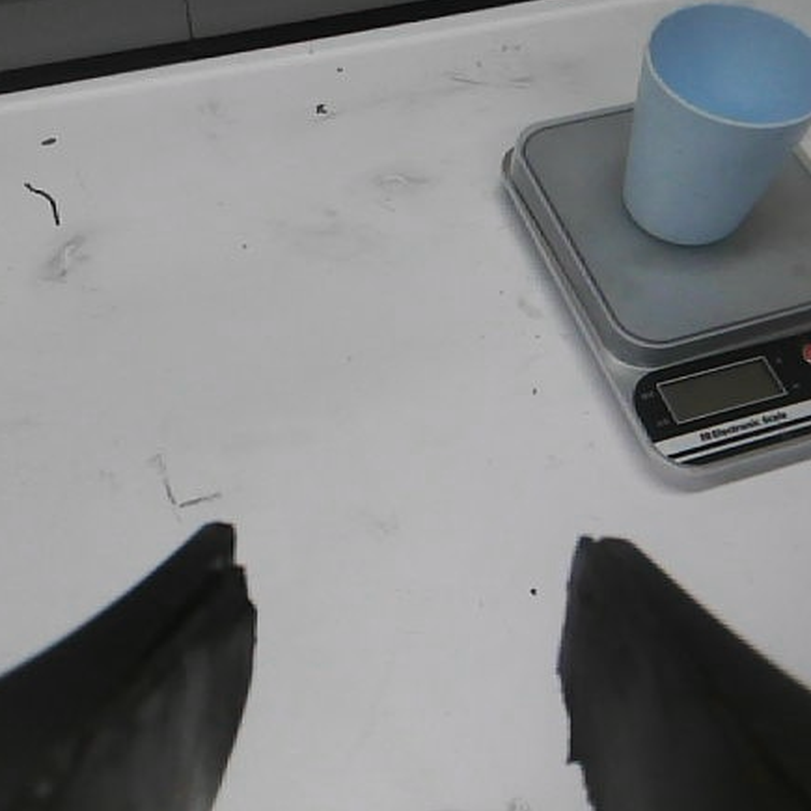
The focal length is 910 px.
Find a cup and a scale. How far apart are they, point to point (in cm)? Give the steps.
Cup: at (733, 88), depth ≈ 41.1 cm
Scale: at (754, 351), depth ≈ 41.3 cm
Gap across the image ≈ 11.8 cm
Depth gap = 41.3 - 41.1 = 0.2 cm
Distance = sqrt(gap across the image^2 + depth gap^2) = sqrt(11.8^2 + 0.2^2) = 11.8 cm
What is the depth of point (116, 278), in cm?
44.6
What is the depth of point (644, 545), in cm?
38.2
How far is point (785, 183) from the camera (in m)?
0.453
